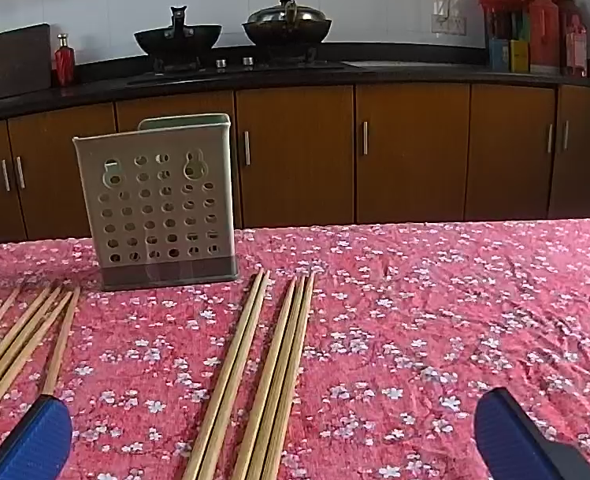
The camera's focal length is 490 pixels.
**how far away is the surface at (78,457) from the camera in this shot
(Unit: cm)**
Depth: 23.3cm.

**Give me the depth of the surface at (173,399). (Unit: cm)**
About 28.6cm from the camera.

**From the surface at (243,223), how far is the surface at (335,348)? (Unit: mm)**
Best guess: 1295mm.

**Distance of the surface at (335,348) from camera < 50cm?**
Yep

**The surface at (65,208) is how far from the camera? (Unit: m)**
Roughly 1.497m from the viewpoint.

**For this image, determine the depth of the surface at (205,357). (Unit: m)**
I'd estimate 0.329m.

